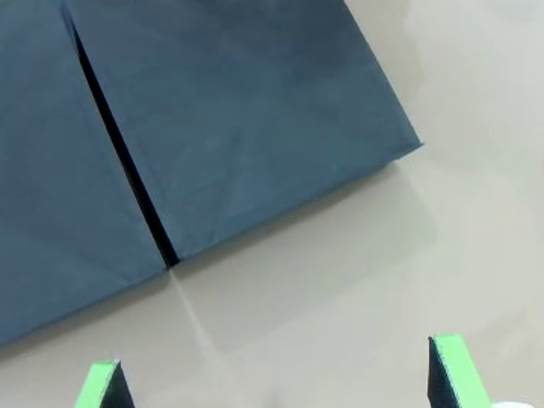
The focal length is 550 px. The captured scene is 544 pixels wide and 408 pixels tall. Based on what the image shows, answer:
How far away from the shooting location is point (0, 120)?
1.188 feet

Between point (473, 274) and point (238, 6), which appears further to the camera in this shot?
point (473, 274)

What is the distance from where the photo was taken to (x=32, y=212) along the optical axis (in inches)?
14.05

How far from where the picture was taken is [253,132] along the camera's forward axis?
0.403 meters

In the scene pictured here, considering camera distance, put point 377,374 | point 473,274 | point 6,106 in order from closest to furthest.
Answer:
point 6,106 → point 377,374 → point 473,274

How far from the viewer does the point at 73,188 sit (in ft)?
1.202

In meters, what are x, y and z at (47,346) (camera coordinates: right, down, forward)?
(-0.175, 0.111, 0.396)

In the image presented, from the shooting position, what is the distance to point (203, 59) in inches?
15.91

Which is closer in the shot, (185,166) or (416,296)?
(185,166)

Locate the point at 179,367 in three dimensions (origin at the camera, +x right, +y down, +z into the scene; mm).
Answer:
(-71, 124, 401)

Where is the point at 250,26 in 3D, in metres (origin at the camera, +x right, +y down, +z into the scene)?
(-0.017, -0.140, 0.418)

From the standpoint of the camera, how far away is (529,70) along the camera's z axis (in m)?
0.560

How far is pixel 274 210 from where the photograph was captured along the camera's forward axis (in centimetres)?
39.6

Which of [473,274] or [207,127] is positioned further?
[473,274]

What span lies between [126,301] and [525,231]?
359 millimetres

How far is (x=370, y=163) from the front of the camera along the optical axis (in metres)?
0.418

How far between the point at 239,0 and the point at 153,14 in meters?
0.070

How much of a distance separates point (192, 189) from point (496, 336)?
0.280 metres

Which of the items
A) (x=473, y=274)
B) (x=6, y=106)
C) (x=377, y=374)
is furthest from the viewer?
(x=473, y=274)

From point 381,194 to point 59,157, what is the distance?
0.271 m

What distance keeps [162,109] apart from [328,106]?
0.417 ft

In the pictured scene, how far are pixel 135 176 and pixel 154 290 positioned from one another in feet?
0.315

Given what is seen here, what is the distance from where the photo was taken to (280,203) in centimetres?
39.7
